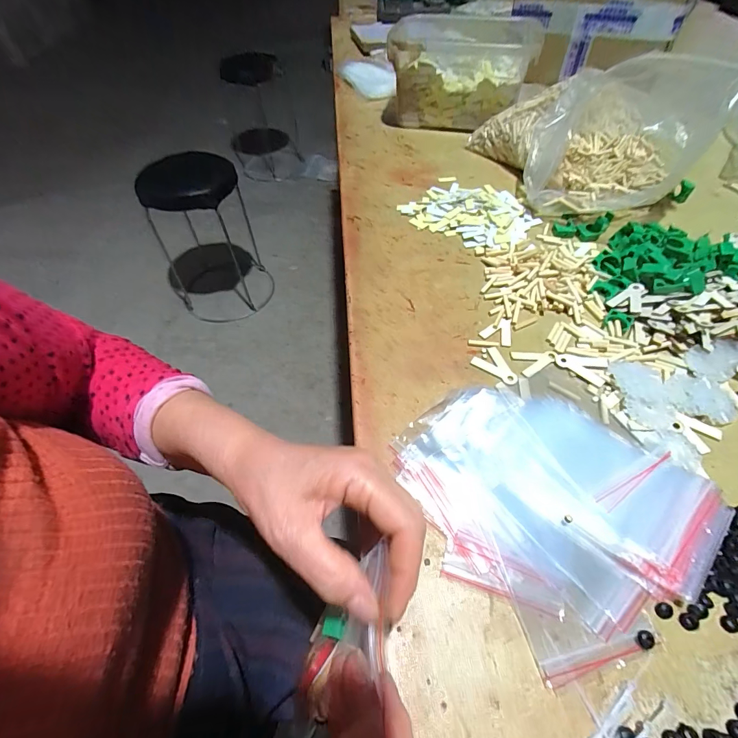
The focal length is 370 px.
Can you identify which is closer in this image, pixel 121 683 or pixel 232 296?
pixel 121 683

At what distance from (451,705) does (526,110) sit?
26.88 inches

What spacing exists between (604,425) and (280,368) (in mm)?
1106

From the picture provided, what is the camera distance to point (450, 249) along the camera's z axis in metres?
0.473

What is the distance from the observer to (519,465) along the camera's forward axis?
291 mm

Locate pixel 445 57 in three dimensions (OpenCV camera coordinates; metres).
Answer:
(0.120, -0.490, 0.603)

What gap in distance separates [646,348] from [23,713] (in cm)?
49.9

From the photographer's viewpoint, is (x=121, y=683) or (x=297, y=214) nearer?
(x=121, y=683)

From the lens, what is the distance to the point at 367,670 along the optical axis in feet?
0.581

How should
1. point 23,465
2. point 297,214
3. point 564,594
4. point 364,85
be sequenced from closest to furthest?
1. point 23,465
2. point 564,594
3. point 364,85
4. point 297,214

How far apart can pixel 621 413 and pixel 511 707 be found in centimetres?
23.8

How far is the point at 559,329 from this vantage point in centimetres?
38.3

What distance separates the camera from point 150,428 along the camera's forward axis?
0.866 ft

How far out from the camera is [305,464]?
0.687 ft

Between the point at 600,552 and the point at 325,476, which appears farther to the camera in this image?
the point at 600,552

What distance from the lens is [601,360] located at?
0.354 m

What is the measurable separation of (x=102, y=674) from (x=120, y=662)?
15 millimetres

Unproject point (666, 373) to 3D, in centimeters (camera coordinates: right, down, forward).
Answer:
(27.8, 0.4, 34.4)

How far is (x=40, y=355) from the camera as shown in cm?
24.0

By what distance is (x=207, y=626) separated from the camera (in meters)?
0.307

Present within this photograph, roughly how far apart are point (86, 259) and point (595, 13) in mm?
1967

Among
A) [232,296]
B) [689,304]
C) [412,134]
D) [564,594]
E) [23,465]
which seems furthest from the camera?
[232,296]

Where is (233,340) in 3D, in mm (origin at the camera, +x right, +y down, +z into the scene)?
(-479, -97, 1319)
